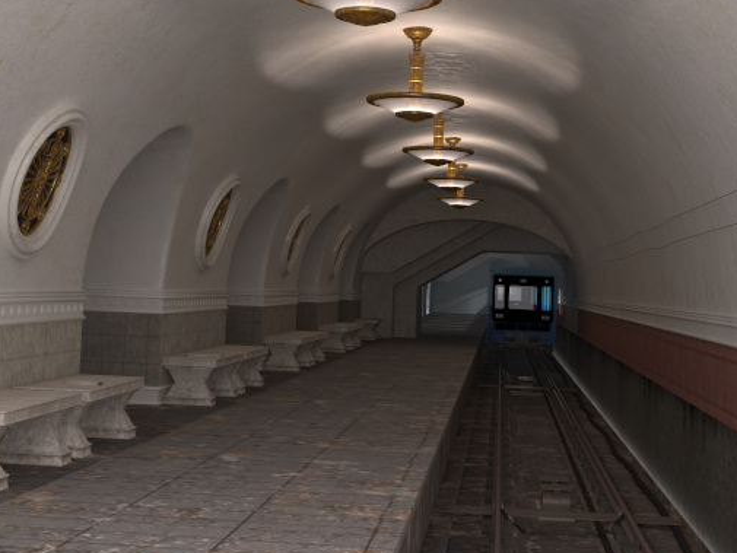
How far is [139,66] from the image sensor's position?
10.3m

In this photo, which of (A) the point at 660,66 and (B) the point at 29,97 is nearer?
(B) the point at 29,97

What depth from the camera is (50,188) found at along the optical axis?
10052 mm

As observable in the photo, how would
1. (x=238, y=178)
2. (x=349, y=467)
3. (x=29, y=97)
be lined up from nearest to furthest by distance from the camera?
1. (x=29, y=97)
2. (x=349, y=467)
3. (x=238, y=178)

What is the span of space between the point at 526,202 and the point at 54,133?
2293cm

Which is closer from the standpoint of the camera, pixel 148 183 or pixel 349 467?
pixel 349 467

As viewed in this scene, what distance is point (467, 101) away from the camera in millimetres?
18091

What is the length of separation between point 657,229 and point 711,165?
15.2 feet

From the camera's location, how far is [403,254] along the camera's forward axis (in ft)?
109

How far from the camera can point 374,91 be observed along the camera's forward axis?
1667 centimetres

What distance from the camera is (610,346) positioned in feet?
75.1

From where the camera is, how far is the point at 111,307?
14.1 metres

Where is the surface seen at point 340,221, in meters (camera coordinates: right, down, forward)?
(-0.56, -1.13, 26.11)

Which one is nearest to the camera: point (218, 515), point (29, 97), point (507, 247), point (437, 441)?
point (218, 515)

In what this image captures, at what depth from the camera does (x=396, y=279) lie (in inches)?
1342

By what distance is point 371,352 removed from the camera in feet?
87.1

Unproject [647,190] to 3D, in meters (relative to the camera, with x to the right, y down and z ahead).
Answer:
(3.12, -0.97, 14.45)

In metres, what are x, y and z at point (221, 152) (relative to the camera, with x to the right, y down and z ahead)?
(-1.65, -1.39, 14.43)

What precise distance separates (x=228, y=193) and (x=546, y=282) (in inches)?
1028

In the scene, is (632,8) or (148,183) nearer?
(632,8)

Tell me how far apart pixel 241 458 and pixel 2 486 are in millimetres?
2270

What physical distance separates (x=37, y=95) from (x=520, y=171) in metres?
17.8

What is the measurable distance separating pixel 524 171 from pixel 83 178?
15758 millimetres
